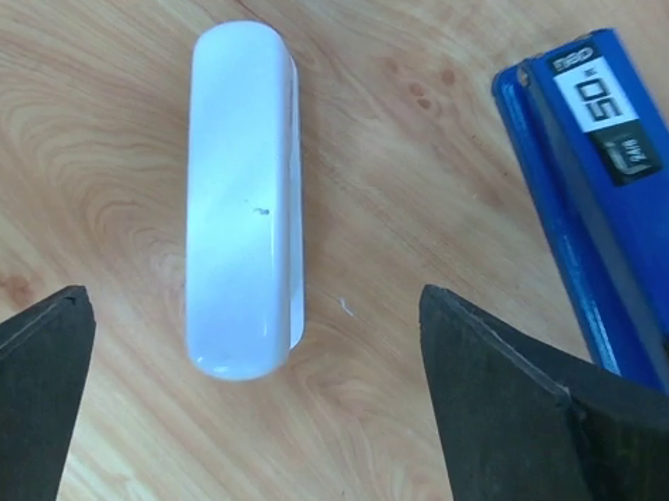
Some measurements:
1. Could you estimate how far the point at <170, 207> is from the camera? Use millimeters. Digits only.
218
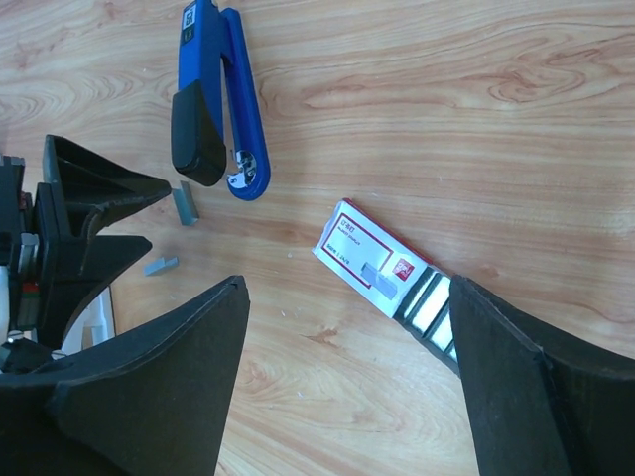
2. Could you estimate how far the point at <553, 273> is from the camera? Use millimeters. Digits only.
202
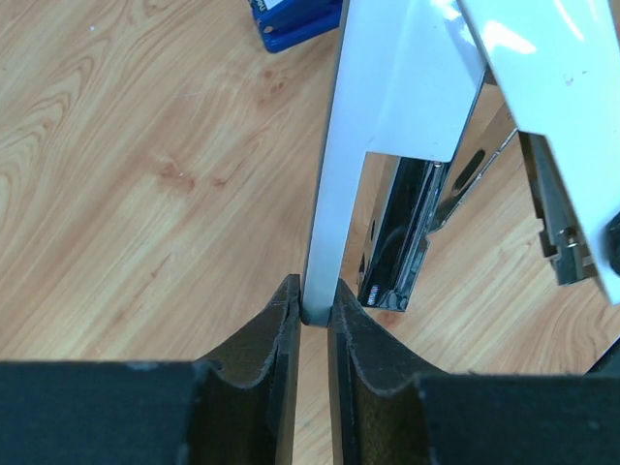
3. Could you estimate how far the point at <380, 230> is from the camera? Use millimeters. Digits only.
121
